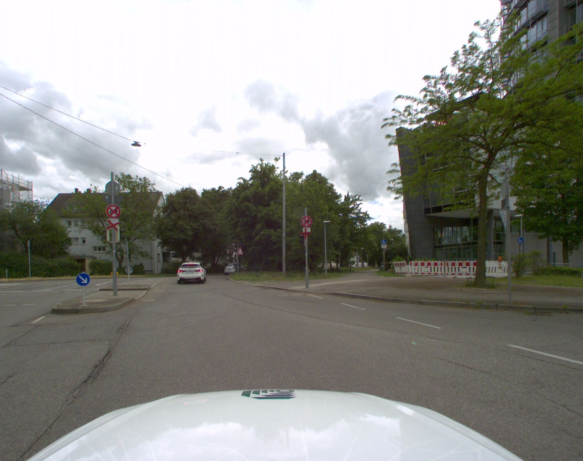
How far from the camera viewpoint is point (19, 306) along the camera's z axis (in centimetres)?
1030

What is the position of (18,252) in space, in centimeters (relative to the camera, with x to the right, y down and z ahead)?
(-3175, 243, 3475)

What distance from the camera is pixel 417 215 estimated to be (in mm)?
35455

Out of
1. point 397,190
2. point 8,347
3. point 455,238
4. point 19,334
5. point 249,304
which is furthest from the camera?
point 455,238

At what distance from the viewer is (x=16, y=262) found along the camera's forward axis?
29.3 metres

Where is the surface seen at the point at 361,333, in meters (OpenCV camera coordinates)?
(1.37, 2.05, 6.46)

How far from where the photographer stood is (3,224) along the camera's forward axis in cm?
3085

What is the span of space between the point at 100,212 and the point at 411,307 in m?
49.4

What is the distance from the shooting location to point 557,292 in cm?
1273

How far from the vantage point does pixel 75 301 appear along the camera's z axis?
1077 centimetres

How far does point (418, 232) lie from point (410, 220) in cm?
140

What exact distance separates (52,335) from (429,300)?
11.0m

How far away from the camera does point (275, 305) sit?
1065 centimetres

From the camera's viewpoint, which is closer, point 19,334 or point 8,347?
point 8,347

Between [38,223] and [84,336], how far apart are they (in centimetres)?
3315

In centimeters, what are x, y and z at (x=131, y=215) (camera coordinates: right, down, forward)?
(-2142, -200, 4170)

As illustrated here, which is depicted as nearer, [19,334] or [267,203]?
[19,334]

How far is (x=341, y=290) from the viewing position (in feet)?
49.4

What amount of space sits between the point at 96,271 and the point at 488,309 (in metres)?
40.6

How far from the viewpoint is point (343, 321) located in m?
7.76

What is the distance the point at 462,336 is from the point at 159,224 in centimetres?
3810

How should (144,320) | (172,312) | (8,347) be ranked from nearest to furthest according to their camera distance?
(8,347) → (144,320) → (172,312)

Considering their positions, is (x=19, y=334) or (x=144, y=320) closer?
(x=19, y=334)
